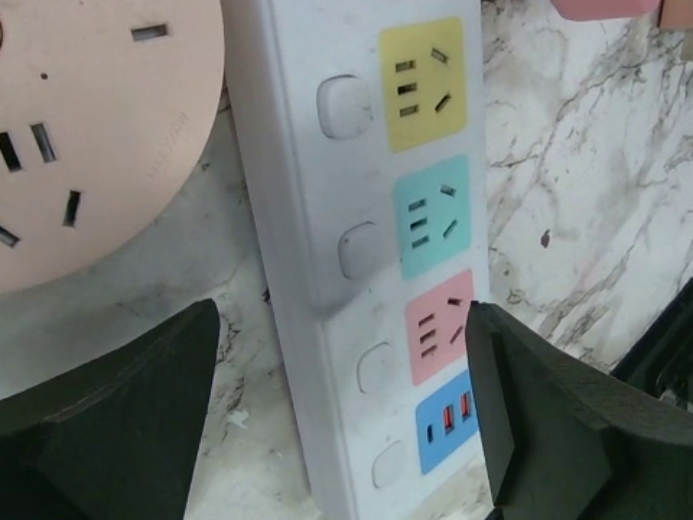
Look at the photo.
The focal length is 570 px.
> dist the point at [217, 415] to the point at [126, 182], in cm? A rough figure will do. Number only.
10
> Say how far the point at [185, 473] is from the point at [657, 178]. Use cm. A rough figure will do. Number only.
32
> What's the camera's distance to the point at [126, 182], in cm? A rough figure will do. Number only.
12
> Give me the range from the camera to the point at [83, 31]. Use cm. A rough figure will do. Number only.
11
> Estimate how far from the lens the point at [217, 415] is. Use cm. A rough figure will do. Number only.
19
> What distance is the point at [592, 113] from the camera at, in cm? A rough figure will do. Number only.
27
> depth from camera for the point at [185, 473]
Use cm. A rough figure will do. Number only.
13
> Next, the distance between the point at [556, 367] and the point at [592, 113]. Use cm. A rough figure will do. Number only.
22
